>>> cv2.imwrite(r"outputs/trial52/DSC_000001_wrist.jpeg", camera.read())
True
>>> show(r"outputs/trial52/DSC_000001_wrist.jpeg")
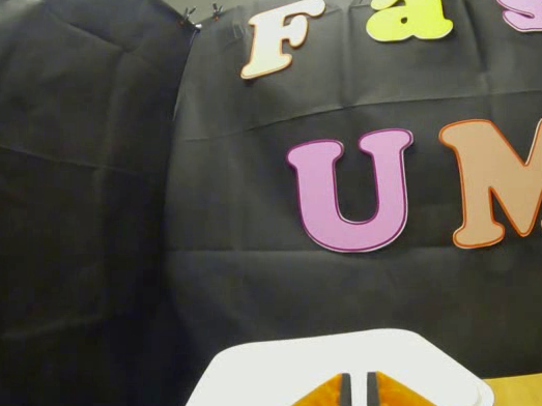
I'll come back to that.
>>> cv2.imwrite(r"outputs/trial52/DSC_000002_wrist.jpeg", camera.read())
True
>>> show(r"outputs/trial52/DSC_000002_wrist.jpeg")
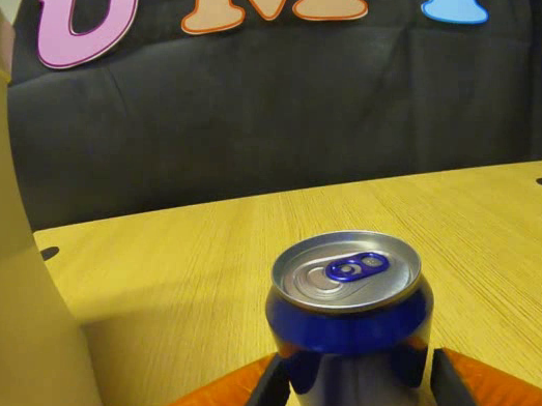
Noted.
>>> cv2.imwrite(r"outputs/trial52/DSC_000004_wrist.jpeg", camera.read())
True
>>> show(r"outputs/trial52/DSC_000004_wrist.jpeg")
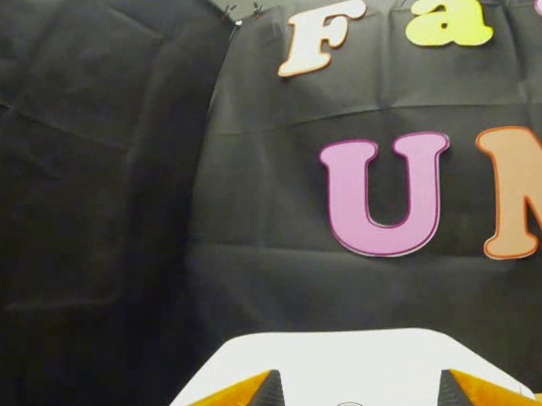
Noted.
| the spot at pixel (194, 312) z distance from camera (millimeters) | 926 |
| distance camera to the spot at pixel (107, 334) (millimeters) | 639 |
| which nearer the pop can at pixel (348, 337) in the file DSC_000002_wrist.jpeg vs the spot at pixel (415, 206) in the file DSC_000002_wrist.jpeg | pop can at pixel (348, 337) in the file DSC_000002_wrist.jpeg |
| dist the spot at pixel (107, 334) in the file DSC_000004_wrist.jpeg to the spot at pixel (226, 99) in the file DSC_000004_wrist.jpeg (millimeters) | 797 |
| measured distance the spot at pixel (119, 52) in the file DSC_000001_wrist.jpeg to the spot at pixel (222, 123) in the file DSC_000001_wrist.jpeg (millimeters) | 391 |
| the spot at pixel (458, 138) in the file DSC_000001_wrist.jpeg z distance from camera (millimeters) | 555 |
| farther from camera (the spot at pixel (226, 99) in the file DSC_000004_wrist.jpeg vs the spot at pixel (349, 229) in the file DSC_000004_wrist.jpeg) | spot at pixel (226, 99) in the file DSC_000004_wrist.jpeg |
